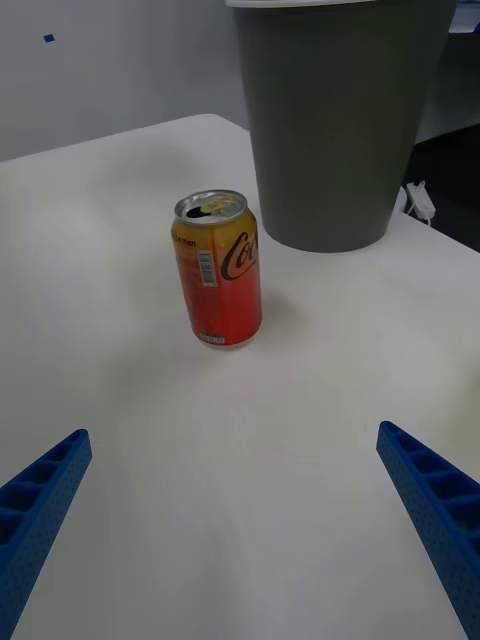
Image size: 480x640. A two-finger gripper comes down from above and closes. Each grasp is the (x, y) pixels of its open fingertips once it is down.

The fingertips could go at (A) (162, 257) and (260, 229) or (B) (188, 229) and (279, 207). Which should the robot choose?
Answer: A

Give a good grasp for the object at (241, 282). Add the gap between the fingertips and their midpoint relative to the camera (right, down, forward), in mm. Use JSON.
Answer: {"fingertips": [[160, 248], [269, 236]], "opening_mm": 84, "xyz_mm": [-16, -62, 305]}

